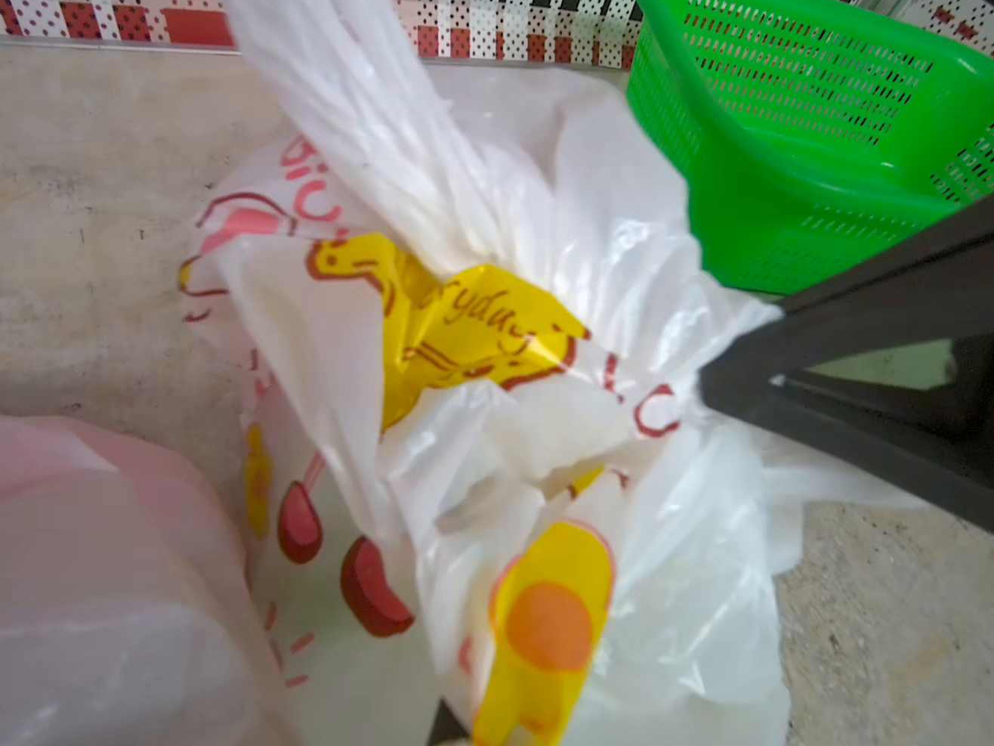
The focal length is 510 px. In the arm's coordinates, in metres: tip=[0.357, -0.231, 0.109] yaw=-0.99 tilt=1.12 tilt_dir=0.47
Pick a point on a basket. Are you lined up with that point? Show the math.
Basket: at (767, 208)
Going straight down, the gripper lands at: (478, 684)
Gap right in the image ≈ 0.165 m
Gap up in the image ≈ 0.224 m
Image right, in the arm's axes = (cos(yaw), sin(yaw)) = (cos(-0.99), sin(-0.99)) = (0.549, -0.836)
Image up, in the arm's axes = (-sin(yaw), cos(yaw)) = (0.836, 0.549)
Move = gap right × image right + gap up × image up = 0.165 × (0.549, -0.836) + 0.224 × (0.836, 0.549) = (0.278, -0.015) m
Target = tip + move = (0.357, -0.231) + (0.278, -0.015) = (0.635, -0.246) m
Length of the move = √(0.278² + (-0.015)²) = 0.278 m
Lined up (within 0.02 m)? 0.278 ≥ 0.02, so no
